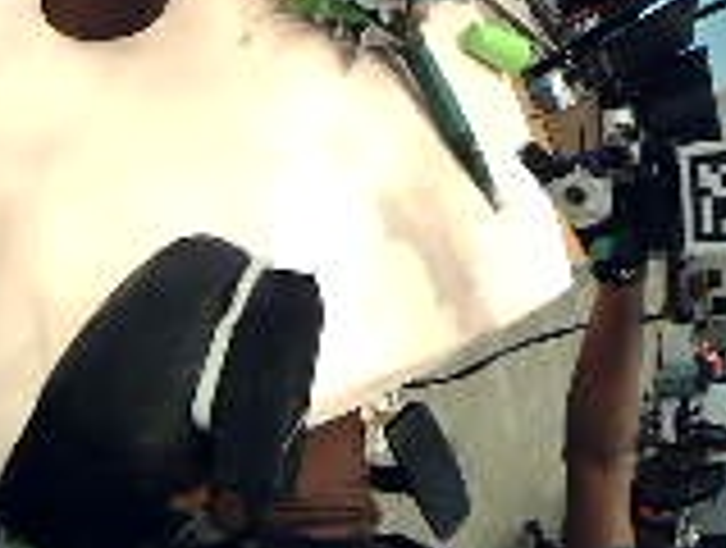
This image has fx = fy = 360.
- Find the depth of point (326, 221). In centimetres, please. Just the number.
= 30.9
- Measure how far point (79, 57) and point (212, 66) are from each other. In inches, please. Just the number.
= 4.6
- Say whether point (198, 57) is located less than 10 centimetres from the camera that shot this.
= Nope
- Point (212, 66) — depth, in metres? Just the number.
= 0.253
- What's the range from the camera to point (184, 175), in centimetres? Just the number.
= 24.3
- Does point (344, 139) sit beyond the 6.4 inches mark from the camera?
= Yep
